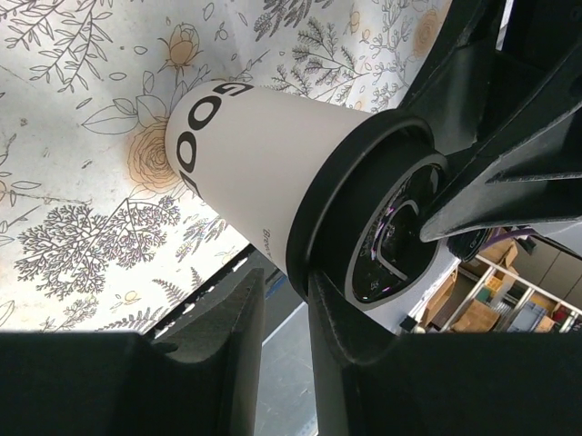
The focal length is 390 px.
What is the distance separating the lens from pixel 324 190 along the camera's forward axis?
0.428 ft

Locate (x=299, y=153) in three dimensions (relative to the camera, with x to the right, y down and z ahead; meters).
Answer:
(0.003, -0.023, 0.143)

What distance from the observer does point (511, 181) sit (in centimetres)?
15.6

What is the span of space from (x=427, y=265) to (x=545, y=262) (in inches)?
183.18

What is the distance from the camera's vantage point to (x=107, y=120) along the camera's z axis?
0.589ft

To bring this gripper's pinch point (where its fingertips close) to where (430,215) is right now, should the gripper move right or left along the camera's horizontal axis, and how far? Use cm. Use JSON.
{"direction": "right", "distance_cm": 5.9}

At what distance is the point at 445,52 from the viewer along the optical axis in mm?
186

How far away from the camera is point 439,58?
187 millimetres

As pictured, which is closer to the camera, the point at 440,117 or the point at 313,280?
the point at 313,280

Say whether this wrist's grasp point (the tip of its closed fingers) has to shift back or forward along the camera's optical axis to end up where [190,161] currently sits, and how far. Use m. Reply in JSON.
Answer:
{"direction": "forward", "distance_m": 0.038}

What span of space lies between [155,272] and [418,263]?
0.524ft

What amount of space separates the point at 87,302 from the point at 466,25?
0.241 metres

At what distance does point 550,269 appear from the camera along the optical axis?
13.044 feet

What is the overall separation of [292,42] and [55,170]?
0.490 ft

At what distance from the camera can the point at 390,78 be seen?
334mm

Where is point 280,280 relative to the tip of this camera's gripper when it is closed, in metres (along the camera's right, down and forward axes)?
(-0.008, 0.036, 0.208)

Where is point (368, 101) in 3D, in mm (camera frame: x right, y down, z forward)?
(65, -97, 326)

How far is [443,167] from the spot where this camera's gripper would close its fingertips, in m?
0.072

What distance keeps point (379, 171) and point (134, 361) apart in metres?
0.110

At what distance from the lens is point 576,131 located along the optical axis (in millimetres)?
159

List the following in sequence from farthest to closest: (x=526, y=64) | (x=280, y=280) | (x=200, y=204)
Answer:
(x=280, y=280) > (x=200, y=204) > (x=526, y=64)

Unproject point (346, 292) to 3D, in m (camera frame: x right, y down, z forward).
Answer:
(0.019, 0.026, 0.136)

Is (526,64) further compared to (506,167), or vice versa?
(526,64)

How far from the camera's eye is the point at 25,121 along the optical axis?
0.156 m

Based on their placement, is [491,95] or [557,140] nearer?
[557,140]

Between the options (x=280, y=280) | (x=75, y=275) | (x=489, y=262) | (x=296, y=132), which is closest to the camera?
(x=296, y=132)

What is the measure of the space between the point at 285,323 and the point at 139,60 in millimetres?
298
